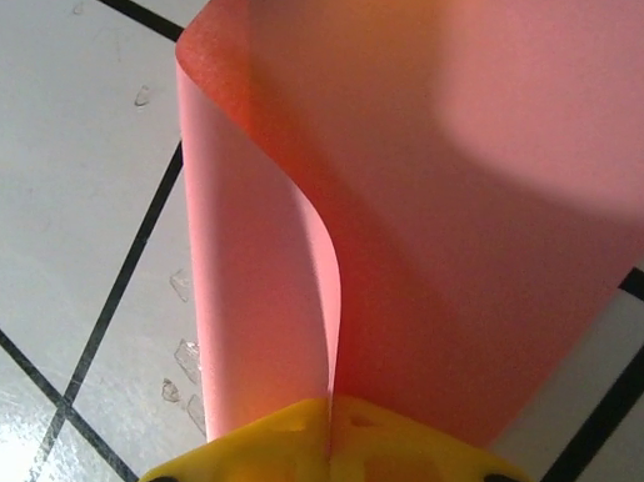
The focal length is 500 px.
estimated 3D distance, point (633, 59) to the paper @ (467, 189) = 0.032 m
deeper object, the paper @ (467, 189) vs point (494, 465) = the paper @ (467, 189)
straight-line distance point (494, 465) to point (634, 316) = 0.035 m
